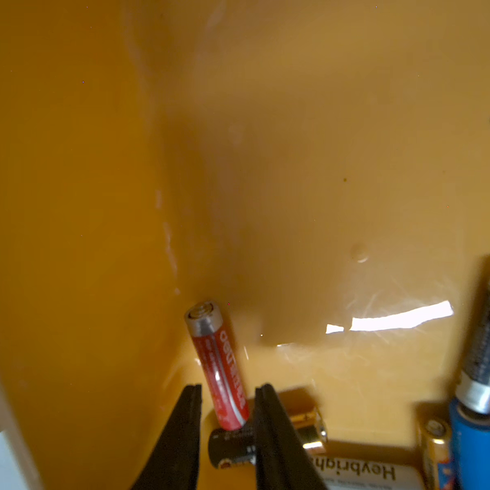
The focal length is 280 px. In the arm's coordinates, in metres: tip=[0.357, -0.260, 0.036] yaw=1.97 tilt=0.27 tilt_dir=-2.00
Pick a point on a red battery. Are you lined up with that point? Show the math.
Red battery: pixel (216, 360)
Where the gripper would land: (235, 370)
Error right in the picture ≈ -0.008 m
Error up in the picture ≈ 0.005 m
Picture right, in the arm's axes = (cos(yaw), sin(yaw)) = (cos(1.97), sin(1.97)) = (-0.389, 0.921)
Picture up, in the arm's axes = (-sin(yaw), cos(yaw)) = (-0.921, -0.389)
Move = error right × picture right + error up × picture up = -0.008 × (-0.389, 0.921) + 0.005 × (-0.921, -0.389) = (-0.001, -0.009) m
New position = tip + move = (0.357, -0.260) + (-0.001, -0.009) = (0.356, -0.269) m
Distance to move = √((-0.001)² + (-0.009)²) = 0.009 m
Lined up (within 0.02 m)? 0.009 < 0.02, so yes
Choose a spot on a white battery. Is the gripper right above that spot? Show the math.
White battery: pixel (363, 473)
Where the gripper would land: (235, 370)
Error right in the picture ≈ 0.051 m
Error up in the picture ≈ -0.038 m
Picture right, in the arm's axes = (cos(yaw), sin(yaw)) = (cos(1.97), sin(1.97)) = (-0.389, 0.921)
Picture up, in the arm's axes = (-sin(yaw), cos(yaw)) = (-0.921, -0.389)
Move = error right × picture right + error up × picture up = 0.051 × (-0.389, 0.921) + (-0.038) × (-0.921, -0.389) = (0.015, 0.062) m
New position = tip + move = (0.357, -0.260) + (0.015, 0.062) = (0.372, -0.198) m
Distance to move = √(0.015² + 0.062²) = 0.064 m
Lined up (within 0.02 m)? 0.064 ≥ 0.02, so no
